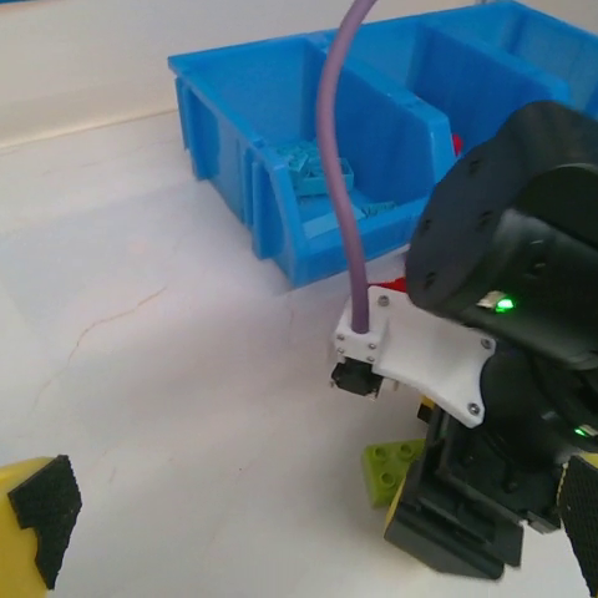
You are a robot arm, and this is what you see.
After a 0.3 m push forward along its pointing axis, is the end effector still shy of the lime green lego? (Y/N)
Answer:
N
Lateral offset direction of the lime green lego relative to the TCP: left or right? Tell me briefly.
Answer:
It's right for the lime green lego.
